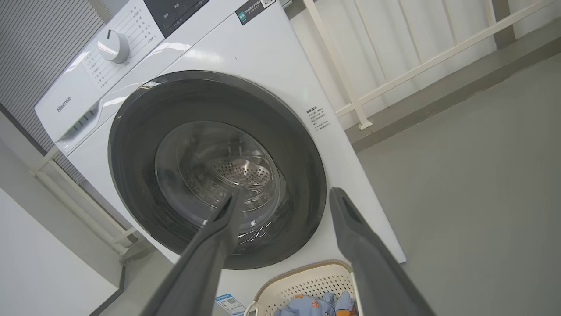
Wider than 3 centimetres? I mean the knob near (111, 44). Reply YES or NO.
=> YES
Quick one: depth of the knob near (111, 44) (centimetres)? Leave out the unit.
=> 37.6
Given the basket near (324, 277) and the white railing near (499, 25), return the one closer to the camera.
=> basket
